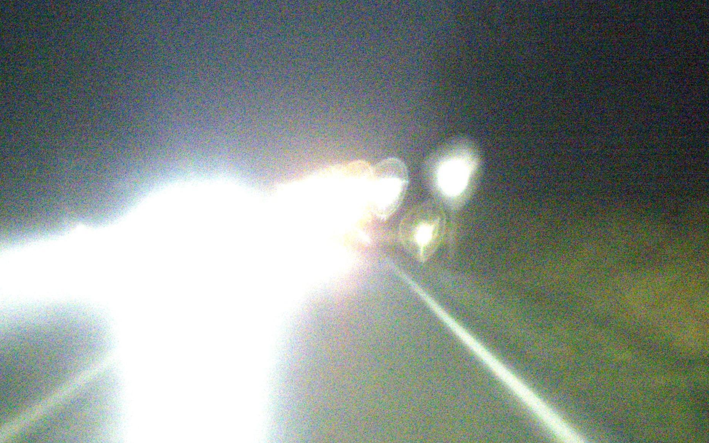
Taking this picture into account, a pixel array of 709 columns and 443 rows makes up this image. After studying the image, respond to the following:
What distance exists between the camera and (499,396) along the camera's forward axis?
10479 millimetres

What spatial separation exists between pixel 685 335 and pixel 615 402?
5.85 meters

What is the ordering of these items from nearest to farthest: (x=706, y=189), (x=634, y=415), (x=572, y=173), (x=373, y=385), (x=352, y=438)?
(x=352, y=438), (x=634, y=415), (x=373, y=385), (x=706, y=189), (x=572, y=173)

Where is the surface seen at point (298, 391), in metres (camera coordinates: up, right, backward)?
(-1.37, -0.46, -10.61)

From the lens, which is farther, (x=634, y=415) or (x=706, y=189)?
(x=706, y=189)

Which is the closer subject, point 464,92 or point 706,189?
point 706,189

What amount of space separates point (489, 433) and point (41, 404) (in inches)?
132

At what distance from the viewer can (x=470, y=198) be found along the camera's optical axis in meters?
36.0

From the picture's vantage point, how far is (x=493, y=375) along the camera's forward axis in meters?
11.9

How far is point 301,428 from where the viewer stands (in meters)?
8.85

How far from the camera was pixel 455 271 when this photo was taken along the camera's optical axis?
36.1 meters

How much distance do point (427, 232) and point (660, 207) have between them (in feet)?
27.8

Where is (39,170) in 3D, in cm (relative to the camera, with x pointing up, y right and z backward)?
(189, -1161, -4828)

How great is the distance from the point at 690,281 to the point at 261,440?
46.7 feet

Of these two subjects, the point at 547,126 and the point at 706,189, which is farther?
the point at 547,126

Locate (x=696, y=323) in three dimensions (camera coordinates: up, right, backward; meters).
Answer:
(-1.33, 4.51, -17.28)

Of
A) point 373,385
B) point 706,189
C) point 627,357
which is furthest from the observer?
point 706,189

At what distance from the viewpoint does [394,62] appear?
1419 inches

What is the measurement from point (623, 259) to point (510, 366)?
15440 mm

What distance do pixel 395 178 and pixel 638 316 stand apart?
17.2 m

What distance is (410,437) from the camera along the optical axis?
8765 mm

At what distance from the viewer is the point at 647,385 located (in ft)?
37.3

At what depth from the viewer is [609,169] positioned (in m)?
35.6
